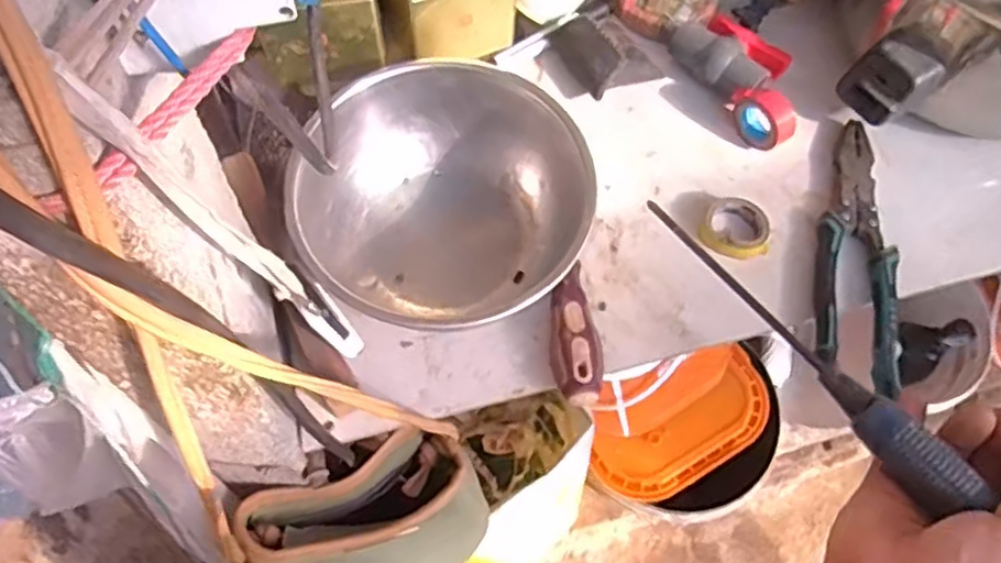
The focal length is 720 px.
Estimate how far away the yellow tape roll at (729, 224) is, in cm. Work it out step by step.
Edge pixels: (697, 230), (770, 230)
True size ≈ 5.4 cm
Apparent size = 770 - 697 = 73 px
Depth = focal length * true size / apparent size = 720 * 5.4 / 73 = 53.3 cm
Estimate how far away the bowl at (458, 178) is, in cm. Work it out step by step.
Edge pixels: (284, 194), (597, 194)
True size ≈ 22.0 cm
Apparent size = 597 - 284 = 313 px
Depth = focal length * true size / apparent size = 720 * 22.0 / 313 = 50.6 cm
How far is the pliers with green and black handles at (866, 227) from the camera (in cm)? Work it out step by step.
Edge pixels: (869, 140), (875, 392)
True size ≈ 18.0 cm
Apparent size = sqrt((875 - 869)^2 + (392 - 140)^2) = 252 px
Depth = focal length * true size / apparent size = 720 * 18.0 / 252 = 51.4 cm
